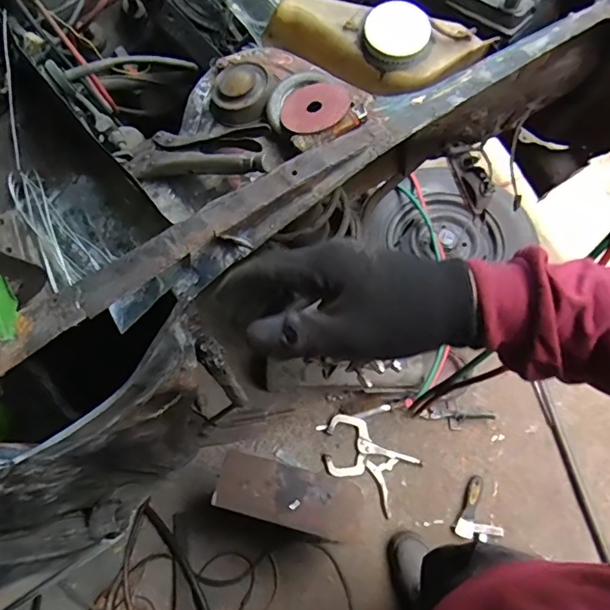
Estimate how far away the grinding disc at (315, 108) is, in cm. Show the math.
Endpoints: (279, 117), (351, 99)
Actual size ≈ 7.4 cm
Size in the image = √((351 − 279)² + (117 − 99)²) = 74 px
Focal length ≈ 510 px
Distance = focal length × actual size / size in the image = 510 × 7.4 / 74 = 51.0 cm
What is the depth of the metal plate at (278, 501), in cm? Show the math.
Endpoints: (218, 477), (361, 517)
Actual size ≈ 32.4 cm
Size in the image = √((361 − 218)² + (517 − 477)²) = 148 px
Distance = focal length × actual size / size in the image = 510 × 32.4 / 148 = 111.6 cm
